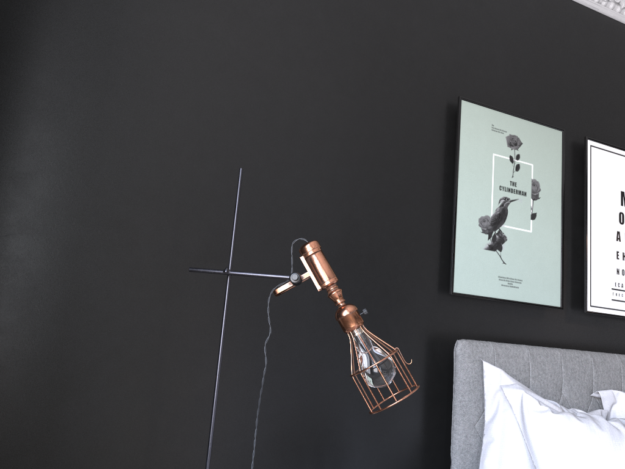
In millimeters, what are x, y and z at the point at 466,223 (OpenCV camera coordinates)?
(813, -117, 2855)

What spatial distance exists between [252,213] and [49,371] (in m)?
1.02

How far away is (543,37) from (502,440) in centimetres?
241

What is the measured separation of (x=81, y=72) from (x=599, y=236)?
2.94 metres

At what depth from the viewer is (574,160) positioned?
10.9ft

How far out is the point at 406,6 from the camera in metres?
2.92

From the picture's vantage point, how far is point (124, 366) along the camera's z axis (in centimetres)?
213

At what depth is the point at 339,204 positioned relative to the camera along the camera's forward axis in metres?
2.61

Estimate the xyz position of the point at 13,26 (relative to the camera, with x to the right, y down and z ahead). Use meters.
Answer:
(-1.16, -0.85, 2.10)

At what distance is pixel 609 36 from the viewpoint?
3.61 m

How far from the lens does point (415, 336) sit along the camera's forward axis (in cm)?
270

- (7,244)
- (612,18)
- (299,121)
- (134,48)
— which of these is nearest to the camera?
(7,244)

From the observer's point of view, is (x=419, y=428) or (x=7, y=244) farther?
(x=419, y=428)

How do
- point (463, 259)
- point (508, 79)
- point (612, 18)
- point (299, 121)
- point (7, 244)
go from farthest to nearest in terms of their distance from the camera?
point (612, 18)
point (508, 79)
point (463, 259)
point (299, 121)
point (7, 244)

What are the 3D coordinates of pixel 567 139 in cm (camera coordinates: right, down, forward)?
(156, -65, 332)

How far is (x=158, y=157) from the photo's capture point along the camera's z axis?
2.28m

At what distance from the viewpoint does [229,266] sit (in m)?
1.76

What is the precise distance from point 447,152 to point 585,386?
1.46m

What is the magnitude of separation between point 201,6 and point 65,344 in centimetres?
156

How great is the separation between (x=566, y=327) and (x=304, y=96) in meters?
2.00

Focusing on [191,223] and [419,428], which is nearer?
[191,223]

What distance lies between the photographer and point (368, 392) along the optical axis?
256 cm

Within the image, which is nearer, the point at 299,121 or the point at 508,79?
the point at 299,121
